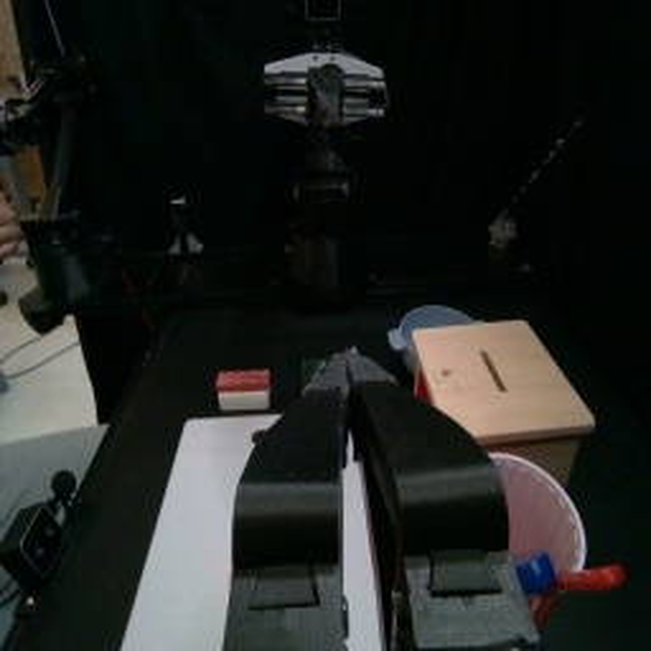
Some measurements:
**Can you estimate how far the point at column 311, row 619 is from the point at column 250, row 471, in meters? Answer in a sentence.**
The segment joining the point at column 250, row 471 and the point at column 311, row 619 has a length of 0.023 m.

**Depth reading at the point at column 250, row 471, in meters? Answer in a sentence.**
The point at column 250, row 471 lies at roughly 0.078 m from the camera.

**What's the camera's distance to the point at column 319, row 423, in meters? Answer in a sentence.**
The point at column 319, row 423 sits 0.094 m from the camera.

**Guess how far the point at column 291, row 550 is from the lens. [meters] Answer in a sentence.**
The distance from the camera to the point at column 291, row 550 comes out to 0.072 m.

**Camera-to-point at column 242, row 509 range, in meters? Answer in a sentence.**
In this image, the depth of the point at column 242, row 509 is roughly 0.072 m.

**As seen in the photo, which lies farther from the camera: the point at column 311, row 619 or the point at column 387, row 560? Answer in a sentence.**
Ranking the point at column 311, row 619 and the point at column 387, row 560 by depth, the farther comes out as the point at column 387, row 560.

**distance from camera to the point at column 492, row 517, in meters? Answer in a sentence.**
Looking through the camera, the point at column 492, row 517 is about 0.071 m away.

